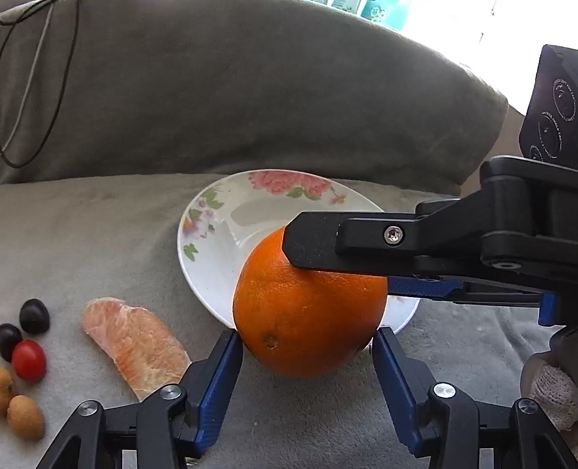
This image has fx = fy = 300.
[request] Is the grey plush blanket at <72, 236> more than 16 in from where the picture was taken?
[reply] No.
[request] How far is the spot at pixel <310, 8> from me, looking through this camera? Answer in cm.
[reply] Estimated at 22.4 cm.
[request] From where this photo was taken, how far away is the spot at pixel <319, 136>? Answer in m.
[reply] It's 0.327 m away.
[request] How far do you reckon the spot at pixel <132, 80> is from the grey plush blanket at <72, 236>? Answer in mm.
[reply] Roughly 150 mm.
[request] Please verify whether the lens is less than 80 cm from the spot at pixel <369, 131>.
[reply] Yes.
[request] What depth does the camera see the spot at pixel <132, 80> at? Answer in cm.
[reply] I'd say 22.3 cm.
